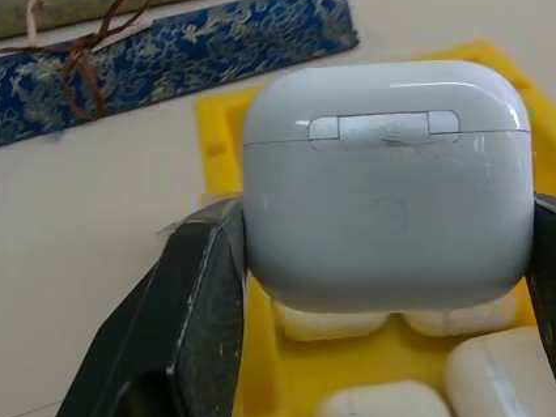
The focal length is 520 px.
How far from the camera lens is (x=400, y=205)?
85 millimetres

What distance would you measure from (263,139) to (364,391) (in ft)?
0.349

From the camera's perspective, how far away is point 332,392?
0.597ft

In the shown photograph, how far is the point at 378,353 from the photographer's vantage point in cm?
18.9

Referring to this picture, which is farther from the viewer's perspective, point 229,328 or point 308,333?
point 308,333

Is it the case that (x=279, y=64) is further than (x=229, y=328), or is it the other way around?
(x=279, y=64)

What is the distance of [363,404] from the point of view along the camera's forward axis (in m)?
0.162

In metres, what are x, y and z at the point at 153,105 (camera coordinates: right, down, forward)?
(-0.084, -0.070, 0.355)

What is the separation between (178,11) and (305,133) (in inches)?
16.39

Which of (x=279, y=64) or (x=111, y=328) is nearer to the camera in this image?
(x=111, y=328)

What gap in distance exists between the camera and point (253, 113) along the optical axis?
94 millimetres

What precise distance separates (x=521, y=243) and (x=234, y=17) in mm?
308

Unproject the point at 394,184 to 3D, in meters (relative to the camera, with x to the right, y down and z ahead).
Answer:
(0.019, -0.004, 0.085)

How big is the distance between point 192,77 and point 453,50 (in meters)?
0.198

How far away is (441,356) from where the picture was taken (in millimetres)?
182

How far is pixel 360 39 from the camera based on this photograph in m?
0.386

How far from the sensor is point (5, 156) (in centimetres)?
33.5
